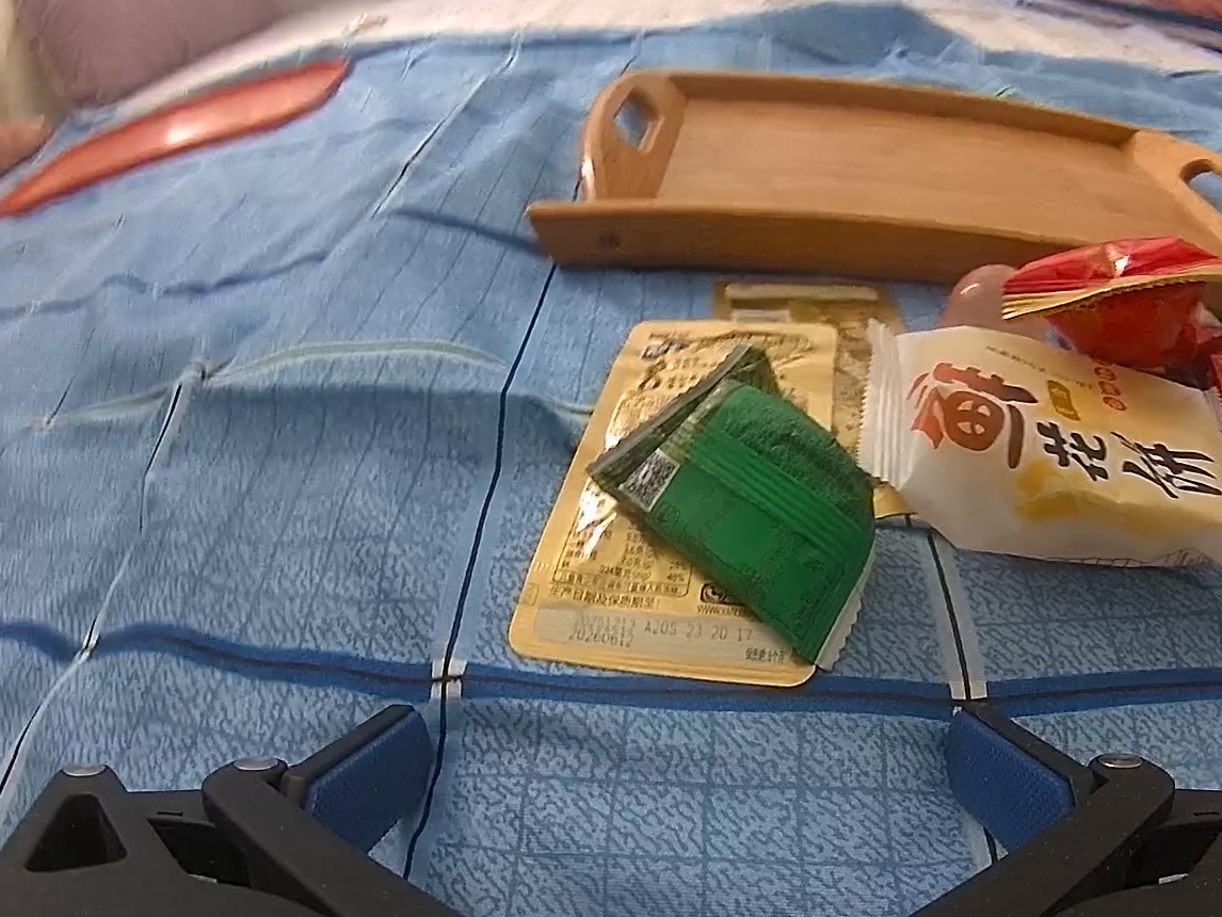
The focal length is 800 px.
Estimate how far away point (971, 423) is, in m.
0.17
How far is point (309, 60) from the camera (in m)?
0.68
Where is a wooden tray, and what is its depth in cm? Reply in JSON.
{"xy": [912, 225], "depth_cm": 26.9}
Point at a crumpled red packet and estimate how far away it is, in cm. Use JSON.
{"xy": [1120, 294], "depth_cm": 18.6}
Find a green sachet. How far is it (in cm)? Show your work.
Location: (752, 513)
Edge pixels: (699, 569), (841, 446)
Apparent size = √((841 − 699)² + (569 − 446)²) = 188 px
Actual size ≈ 4.0 cm
Depth = focal length × actual size / apparent size = 800 × 4.0 / 188 = 17.0 cm
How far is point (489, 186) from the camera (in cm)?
31.5
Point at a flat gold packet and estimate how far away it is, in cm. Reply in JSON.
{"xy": [581, 545], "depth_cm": 18.1}
